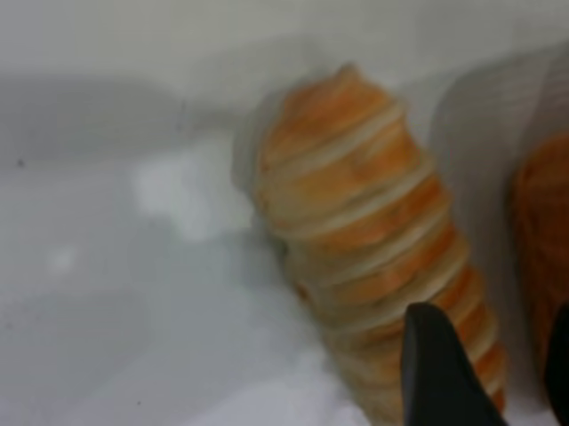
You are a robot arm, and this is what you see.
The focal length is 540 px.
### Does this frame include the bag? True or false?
false

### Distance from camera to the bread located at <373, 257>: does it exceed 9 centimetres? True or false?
true

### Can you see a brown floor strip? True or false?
false

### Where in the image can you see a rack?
not in this picture

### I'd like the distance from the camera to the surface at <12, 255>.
approx. 16.9 centimetres

